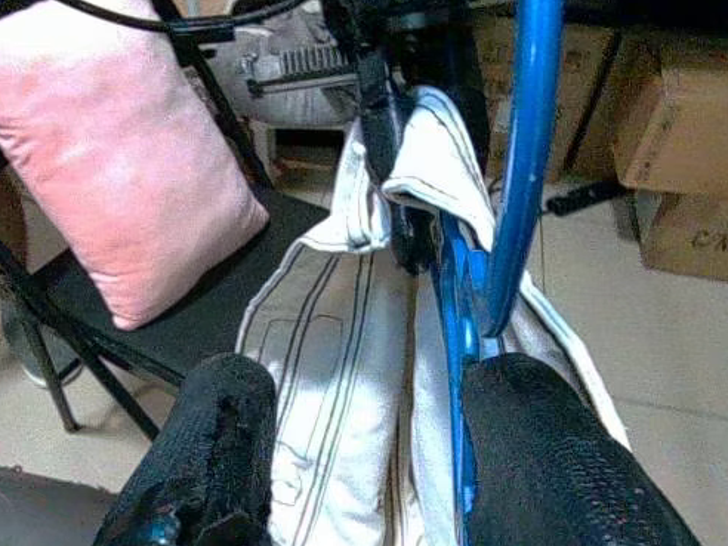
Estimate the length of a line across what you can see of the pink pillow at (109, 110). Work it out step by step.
Actual span ≈ 23.2 cm
Edges: (21, 178), (176, 60)
Apparent span = √((176 - 21)² + (178 - 60)²) = 195 px
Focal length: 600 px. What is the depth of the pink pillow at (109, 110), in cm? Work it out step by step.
Distance from the camera = focal length × actual span / apparent span = 600 × 23.2 / 195 = 71.4 cm
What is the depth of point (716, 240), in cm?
114.9
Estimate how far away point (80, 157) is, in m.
0.68
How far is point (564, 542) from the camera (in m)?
0.06
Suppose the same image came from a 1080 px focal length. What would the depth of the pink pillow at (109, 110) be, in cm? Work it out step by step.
Distance from the camera = focal length × actual span / apparent span = 1080 × 23.2 / 195 = 128.5 cm
